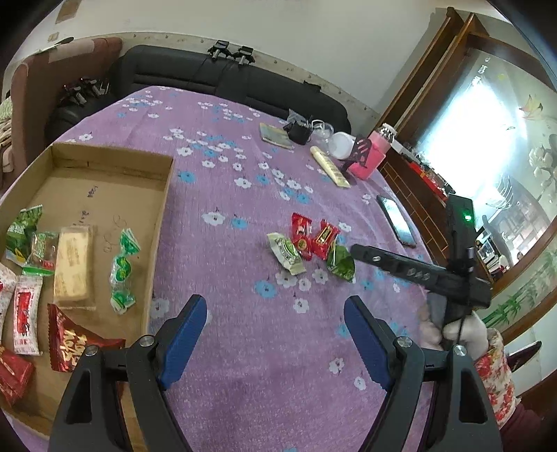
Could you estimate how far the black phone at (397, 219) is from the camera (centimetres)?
47.7 centimetres
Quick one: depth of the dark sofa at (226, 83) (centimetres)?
108.1 centimetres
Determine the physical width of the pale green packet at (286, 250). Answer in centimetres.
2.5 centimetres
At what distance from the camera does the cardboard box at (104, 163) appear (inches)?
7.7 inches
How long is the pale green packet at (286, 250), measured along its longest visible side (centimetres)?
5.9 centimetres
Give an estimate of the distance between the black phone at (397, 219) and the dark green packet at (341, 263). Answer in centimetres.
31.9 centimetres
